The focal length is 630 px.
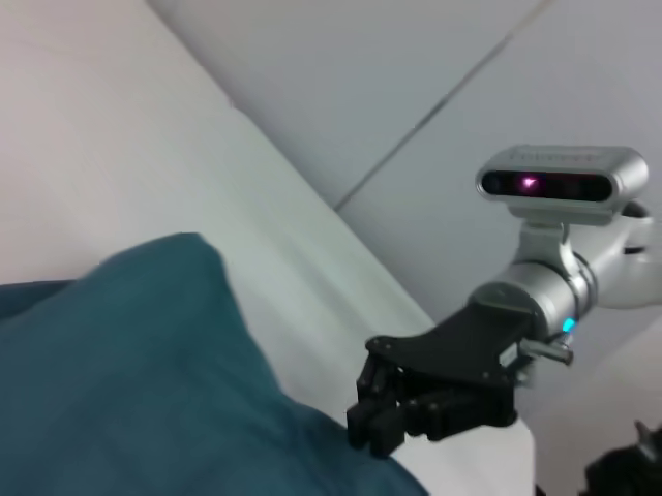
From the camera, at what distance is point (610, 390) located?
8.568 ft

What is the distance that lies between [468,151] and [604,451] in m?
2.302

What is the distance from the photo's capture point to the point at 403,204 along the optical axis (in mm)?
854

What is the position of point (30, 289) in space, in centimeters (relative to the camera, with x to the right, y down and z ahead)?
(-14.4, 1.8, 31.3)

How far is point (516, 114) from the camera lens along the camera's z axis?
79.8cm

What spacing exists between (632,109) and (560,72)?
95 mm

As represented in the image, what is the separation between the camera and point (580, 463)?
270.1 centimetres

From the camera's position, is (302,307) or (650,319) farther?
(650,319)

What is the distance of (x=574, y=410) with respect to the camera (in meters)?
2.677

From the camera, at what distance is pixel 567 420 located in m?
2.692

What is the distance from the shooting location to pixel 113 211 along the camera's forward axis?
0.431 meters

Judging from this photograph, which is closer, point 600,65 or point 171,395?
point 171,395

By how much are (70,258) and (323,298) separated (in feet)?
0.926

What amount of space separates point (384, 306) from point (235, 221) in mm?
223

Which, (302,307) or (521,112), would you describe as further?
(521,112)

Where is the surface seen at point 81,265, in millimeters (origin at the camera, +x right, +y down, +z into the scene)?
(-139, 7, 362)

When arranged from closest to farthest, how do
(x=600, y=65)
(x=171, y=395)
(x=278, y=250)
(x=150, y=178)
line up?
(x=171, y=395), (x=150, y=178), (x=278, y=250), (x=600, y=65)

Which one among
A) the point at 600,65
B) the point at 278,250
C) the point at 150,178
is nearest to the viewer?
the point at 150,178

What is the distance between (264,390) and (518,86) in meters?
0.586

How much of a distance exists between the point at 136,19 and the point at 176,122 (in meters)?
0.255

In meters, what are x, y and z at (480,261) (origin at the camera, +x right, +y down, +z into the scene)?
(0.206, 0.012, 0.832)

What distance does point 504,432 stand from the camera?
0.707m

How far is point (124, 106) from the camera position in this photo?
0.580m
